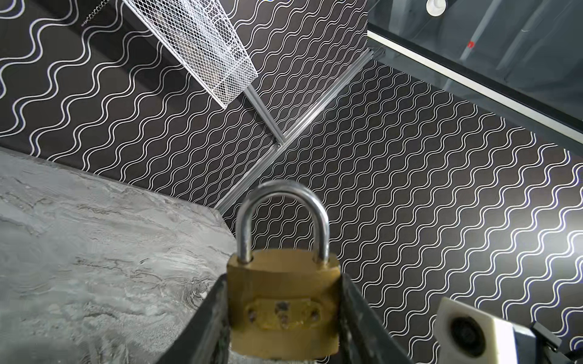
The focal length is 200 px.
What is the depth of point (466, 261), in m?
0.58
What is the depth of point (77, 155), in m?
0.44
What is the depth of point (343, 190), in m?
0.77
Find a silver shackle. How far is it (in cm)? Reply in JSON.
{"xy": [280, 187], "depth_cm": 8.2}
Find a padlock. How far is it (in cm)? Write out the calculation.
Position in the image: (282, 283)
Opposite edges: (226, 269), (340, 269)
Apparent size = 340 - 226 = 114 px
Actual size ≈ 4.6 cm
Depth = focal length * actual size / apparent size = 200 * 4.6 / 114 = 8.1 cm
